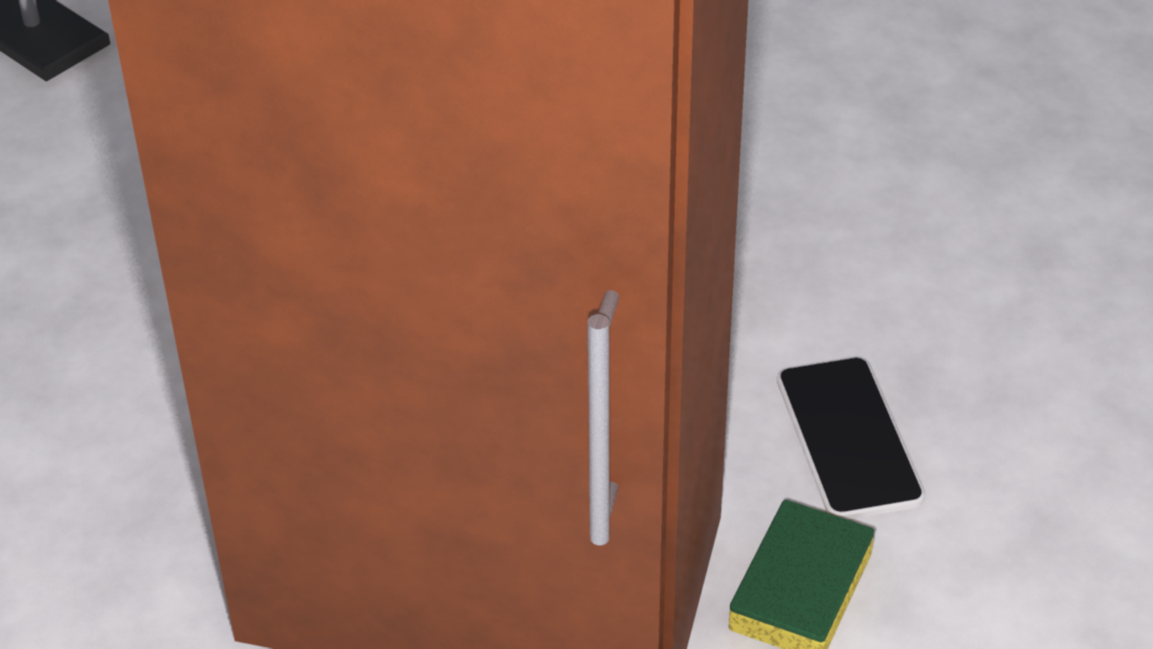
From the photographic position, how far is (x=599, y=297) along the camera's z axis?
1.139 metres

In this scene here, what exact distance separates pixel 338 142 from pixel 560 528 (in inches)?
11.49

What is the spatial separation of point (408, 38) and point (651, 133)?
0.125 metres

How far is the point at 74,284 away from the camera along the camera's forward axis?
1688 mm

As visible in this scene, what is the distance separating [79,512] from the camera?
1524mm

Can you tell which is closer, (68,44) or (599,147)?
(599,147)

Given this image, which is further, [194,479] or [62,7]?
[62,7]

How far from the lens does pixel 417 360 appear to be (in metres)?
1.206

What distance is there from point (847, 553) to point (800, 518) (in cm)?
4.2

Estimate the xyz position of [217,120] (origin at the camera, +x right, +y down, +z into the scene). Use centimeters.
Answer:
(-18.2, -10.4, 111.7)

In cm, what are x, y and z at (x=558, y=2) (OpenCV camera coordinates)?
(-0.8, -14.8, 101.2)

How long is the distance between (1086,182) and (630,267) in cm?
75.1

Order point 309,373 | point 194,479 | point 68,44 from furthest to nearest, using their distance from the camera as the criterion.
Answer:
point 68,44 > point 194,479 > point 309,373

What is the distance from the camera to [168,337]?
1646mm

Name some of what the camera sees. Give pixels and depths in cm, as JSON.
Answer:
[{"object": "phone", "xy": [850, 438], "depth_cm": 155.4}]

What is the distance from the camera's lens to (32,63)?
186.4cm

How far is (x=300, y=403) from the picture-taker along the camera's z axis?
125.6 centimetres

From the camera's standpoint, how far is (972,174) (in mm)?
1768
